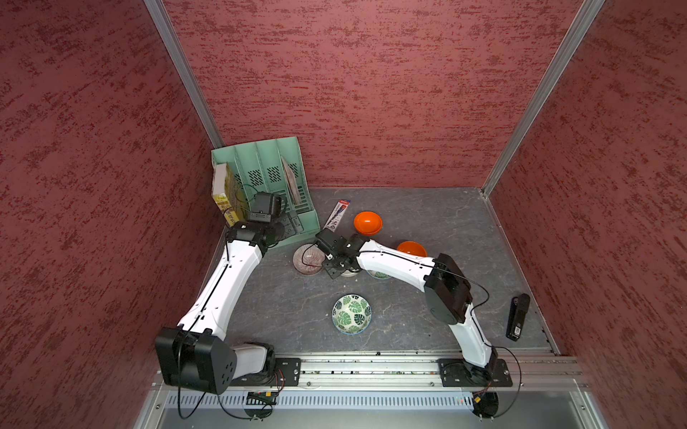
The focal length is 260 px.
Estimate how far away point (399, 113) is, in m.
0.973
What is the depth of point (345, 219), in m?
1.116
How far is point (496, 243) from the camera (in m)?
1.056
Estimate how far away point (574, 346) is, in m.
0.785
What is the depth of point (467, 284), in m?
0.563
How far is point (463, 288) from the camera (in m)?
0.552
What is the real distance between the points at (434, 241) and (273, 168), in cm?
75.4
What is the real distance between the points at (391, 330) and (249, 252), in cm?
55.1
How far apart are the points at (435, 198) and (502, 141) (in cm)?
35.0
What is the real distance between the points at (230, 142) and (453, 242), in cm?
101.1
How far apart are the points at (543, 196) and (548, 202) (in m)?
0.032
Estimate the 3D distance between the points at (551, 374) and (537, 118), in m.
0.846
